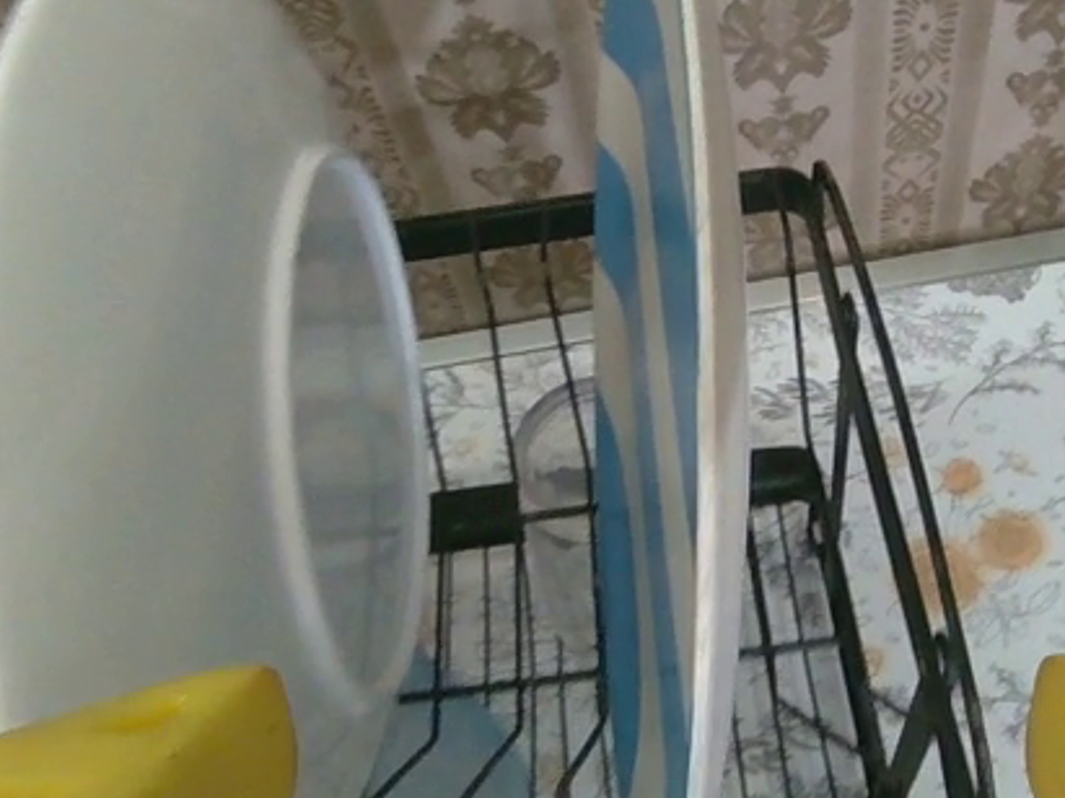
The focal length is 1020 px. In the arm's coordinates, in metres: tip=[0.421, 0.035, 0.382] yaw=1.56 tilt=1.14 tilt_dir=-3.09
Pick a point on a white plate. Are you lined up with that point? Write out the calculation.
White plate: pixel (182, 382)
Where the gripper would land, going straight down: (689, 783)
Error right in the image ~ -0.068 m
Error up in the image ~ 0.051 m
Image right, in the arm's axes = (cos(yaw), sin(yaw)) = (cos(1.56), sin(1.56)) = (0.011, 1.000)
Image up, in the arm's axes = (-sin(yaw), cos(yaw)) = (-1.000, 0.011)
Move = error right * image right + error up * image up = -0.068 * (0.011, 1.000) + 0.051 * (-1.000, 0.011) = (-0.052, -0.067) m
Goal = tip + move = (0.421, 0.035) + (-0.052, -0.067) = (0.369, -0.032) m
Length of the move = sqrt((-0.052)**2 + (-0.067)**2) = 0.085 m
Lined up (within 0.02 m)? 0.085 >= 0.02, so no
